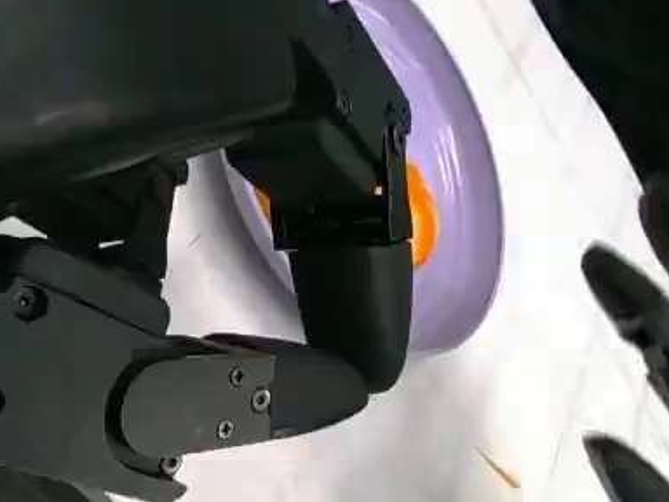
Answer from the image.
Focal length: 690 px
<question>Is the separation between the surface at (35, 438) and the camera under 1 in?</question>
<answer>no</answer>
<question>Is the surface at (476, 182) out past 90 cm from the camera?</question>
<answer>no</answer>
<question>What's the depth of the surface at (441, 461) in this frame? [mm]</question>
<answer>It's roughly 342 mm from the lens.</answer>
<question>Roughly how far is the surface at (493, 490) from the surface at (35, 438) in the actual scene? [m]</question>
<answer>It comes to 0.333 m.</answer>
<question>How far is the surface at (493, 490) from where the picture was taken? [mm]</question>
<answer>Close to 369 mm.</answer>
